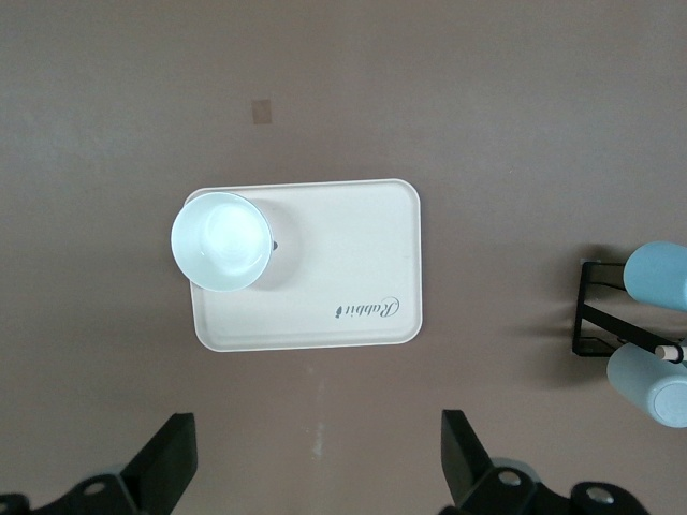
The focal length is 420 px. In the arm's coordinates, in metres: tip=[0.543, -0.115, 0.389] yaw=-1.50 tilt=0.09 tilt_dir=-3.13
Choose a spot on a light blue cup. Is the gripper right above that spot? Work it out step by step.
Light blue cup: at (655, 276)
Where the gripper would land: (340, 256)
Offset right in the image ≈ 0.343 m
Offset up in the image ≈ -0.008 m
Image right, in the arm's axes = (cos(yaw), sin(yaw)) = (cos(-1.50), sin(-1.50)) = (0.071, -0.997)
Image up, in the arm's axes = (-sin(yaw), cos(yaw)) = (0.997, 0.071)
Move = offset right · image right + offset up · image up = 0.343 · (0.071, -0.997) + (-0.008) · (0.997, 0.071) = (0.016, -0.343) m
Target = tip + move = (0.543, -0.115) + (0.016, -0.343) = (0.559, -0.458) m
Distance to move = √(0.016² + (-0.343)²) = 0.343 m
Lined up (within 0.02 m)? 0.343 ≥ 0.02, so no
